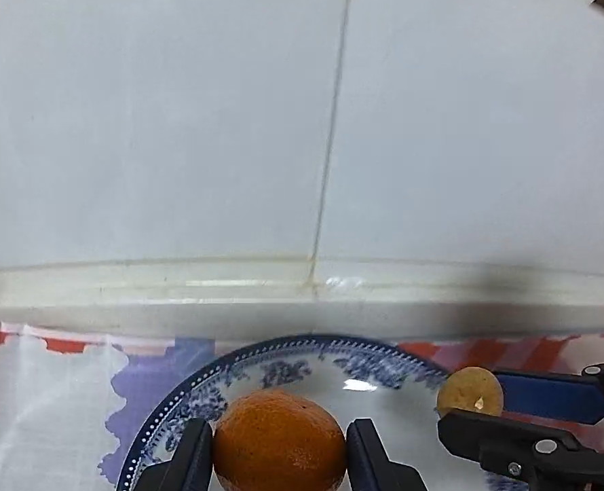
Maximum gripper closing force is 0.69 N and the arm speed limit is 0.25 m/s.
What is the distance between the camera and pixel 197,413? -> Around 202 mm.
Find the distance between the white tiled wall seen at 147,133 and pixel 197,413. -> Around 145 mm.
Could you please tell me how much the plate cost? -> I can't tell from the photo.
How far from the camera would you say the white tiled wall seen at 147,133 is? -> Around 185 mm.
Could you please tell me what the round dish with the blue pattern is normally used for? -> It is normally used for serving or holding food.
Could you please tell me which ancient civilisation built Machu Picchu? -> The Inca
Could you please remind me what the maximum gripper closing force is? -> 0.69 N
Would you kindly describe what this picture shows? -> Black gripper fingers are around an orange fruit over a blue-and-white patterned plate, with a colourful cloth beneath and a pale wall behind.
